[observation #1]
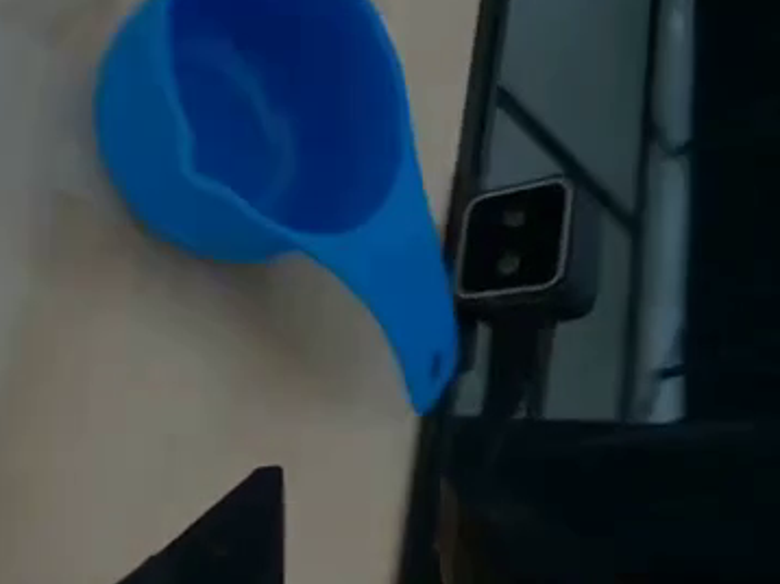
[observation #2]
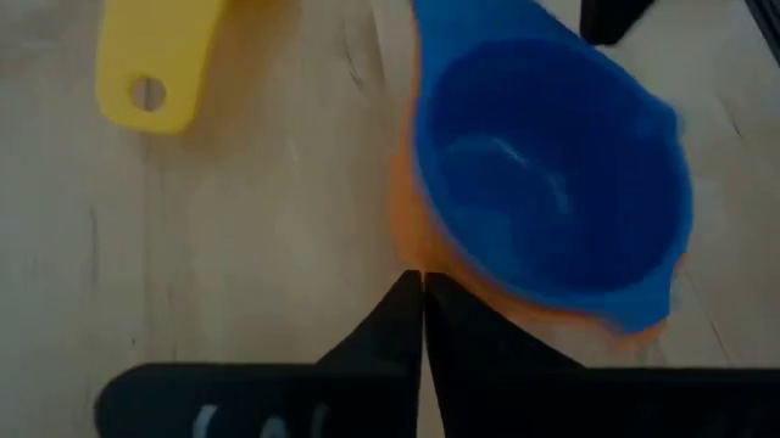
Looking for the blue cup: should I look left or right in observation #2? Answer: Right
